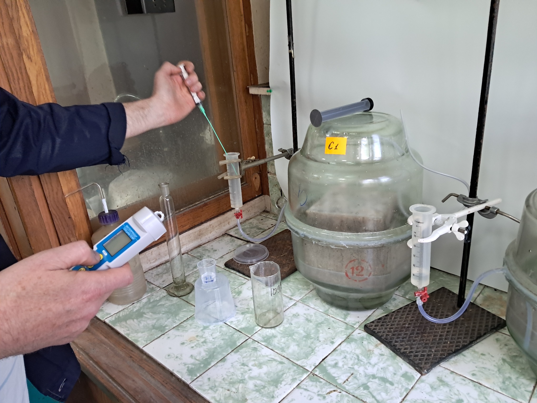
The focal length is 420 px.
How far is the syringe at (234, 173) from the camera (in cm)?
101.2
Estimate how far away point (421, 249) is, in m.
0.658
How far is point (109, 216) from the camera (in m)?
0.928
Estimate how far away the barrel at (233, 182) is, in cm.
101.2
